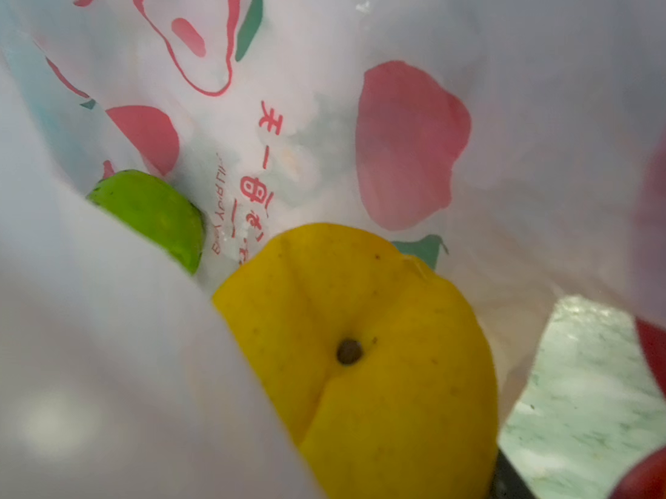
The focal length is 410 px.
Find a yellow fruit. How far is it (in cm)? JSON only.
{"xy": [408, 443], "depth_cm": 6.6}
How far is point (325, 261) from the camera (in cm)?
8.8
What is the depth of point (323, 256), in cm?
8.8
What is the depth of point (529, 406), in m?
0.137
